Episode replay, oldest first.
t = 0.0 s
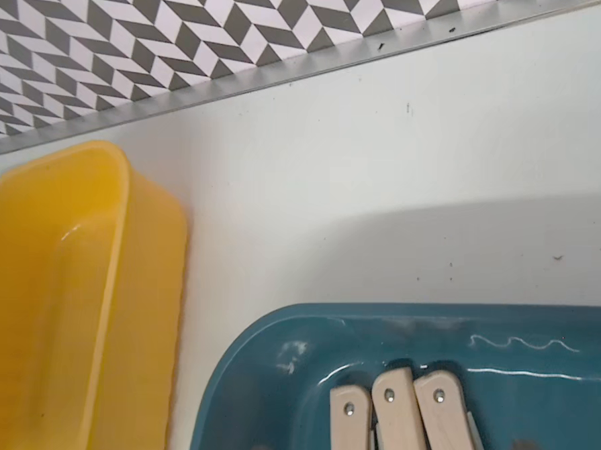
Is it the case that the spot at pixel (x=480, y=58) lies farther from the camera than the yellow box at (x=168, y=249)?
No.
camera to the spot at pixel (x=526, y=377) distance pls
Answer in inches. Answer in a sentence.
The camera sees the spot at pixel (x=526, y=377) at a depth of 7.8 in.
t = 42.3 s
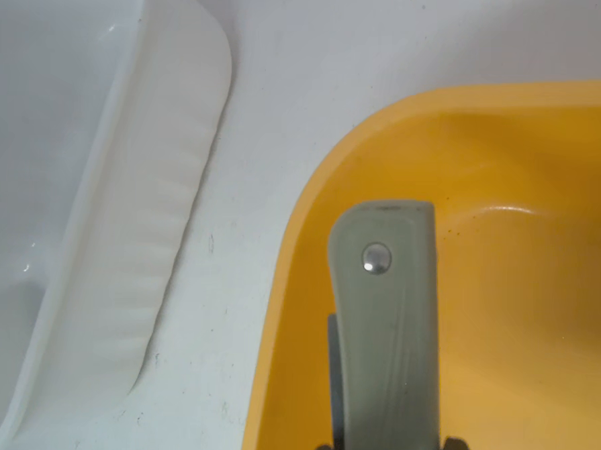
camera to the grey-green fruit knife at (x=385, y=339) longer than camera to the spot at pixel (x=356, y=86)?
No.
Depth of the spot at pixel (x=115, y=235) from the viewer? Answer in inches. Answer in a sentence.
The estimated depth of the spot at pixel (x=115, y=235) from the camera is 8.4 in.
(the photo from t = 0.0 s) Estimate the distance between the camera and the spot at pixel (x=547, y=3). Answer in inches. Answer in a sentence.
Measured from the camera, the spot at pixel (x=547, y=3) is 10.2 in away.
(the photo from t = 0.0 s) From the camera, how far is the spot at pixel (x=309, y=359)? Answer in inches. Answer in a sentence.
The spot at pixel (x=309, y=359) lies at roughly 9.1 in from the camera.
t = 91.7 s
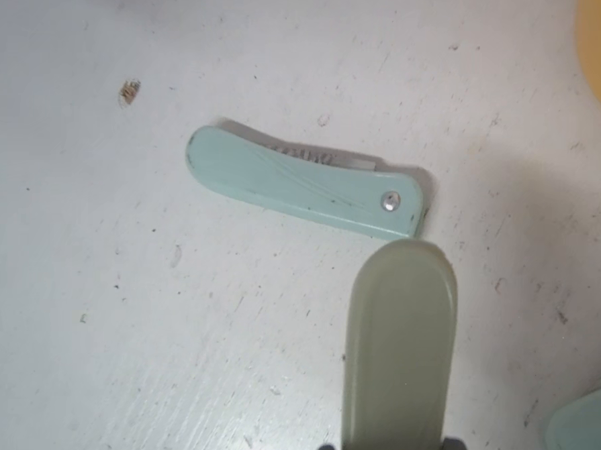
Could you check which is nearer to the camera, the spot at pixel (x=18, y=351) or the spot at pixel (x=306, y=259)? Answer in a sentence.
Depth-wise, of the spot at pixel (x=18, y=351) and the spot at pixel (x=306, y=259), the nearer is the spot at pixel (x=306, y=259).
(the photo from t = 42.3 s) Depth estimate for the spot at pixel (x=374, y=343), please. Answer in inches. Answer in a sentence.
As far as I can tell, the spot at pixel (x=374, y=343) is 3.1 in from the camera.
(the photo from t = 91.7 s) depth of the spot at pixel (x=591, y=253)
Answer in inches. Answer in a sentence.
The z-distance from the camera to the spot at pixel (x=591, y=253) is 5.3 in.
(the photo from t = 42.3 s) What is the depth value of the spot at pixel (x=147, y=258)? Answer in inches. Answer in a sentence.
The spot at pixel (x=147, y=258) lies at roughly 9.1 in from the camera.
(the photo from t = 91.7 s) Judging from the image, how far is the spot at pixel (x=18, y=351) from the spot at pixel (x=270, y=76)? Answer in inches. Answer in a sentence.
The spot at pixel (x=270, y=76) lies at a distance from the spot at pixel (x=18, y=351) of about 6.0 in.
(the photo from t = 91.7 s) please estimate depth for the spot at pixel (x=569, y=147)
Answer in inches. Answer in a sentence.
The z-distance from the camera to the spot at pixel (x=569, y=147) is 5.6 in.
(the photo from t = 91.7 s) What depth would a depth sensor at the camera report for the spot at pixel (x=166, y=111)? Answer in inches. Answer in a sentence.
The depth of the spot at pixel (x=166, y=111) is 7.8 in.
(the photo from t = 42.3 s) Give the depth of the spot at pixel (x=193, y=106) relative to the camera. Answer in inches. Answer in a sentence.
The spot at pixel (x=193, y=106) has a depth from the camera of 9.1 in.
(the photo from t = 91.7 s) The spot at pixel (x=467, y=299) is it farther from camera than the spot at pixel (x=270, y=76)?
No.
